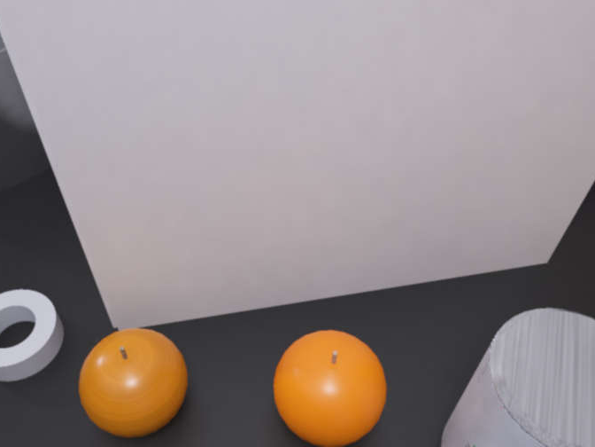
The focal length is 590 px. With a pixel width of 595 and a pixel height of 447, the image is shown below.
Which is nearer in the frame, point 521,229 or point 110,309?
point 110,309

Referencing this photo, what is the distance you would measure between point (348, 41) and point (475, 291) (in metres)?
0.233

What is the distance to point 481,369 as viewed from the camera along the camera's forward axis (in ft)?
0.932

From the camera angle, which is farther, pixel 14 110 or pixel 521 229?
pixel 14 110

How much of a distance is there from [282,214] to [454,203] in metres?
0.109

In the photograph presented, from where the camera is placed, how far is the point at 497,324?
0.409m

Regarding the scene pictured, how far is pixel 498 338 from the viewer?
0.909ft

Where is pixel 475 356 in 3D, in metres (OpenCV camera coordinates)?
(0.117, 0.088, 0.391)

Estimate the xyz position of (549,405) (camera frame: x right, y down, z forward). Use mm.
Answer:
(107, 77, 254)

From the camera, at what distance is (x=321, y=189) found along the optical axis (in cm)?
33.3

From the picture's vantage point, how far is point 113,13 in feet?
0.756

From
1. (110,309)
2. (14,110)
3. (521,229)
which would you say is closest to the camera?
(110,309)

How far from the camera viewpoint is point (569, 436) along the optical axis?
0.245 metres

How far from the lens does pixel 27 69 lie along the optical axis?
24.0 centimetres

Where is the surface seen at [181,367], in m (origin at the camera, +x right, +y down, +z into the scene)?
(-0.067, 0.082, 0.335)

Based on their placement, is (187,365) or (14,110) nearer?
(187,365)

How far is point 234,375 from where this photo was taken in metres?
0.376

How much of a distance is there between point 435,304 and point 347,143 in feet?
0.532

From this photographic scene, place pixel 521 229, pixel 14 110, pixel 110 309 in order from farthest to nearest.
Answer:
pixel 14 110 → pixel 521 229 → pixel 110 309

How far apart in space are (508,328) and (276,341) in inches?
6.42

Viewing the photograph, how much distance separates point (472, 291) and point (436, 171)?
4.85 inches

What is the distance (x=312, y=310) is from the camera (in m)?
0.410

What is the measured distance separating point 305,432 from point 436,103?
187 millimetres
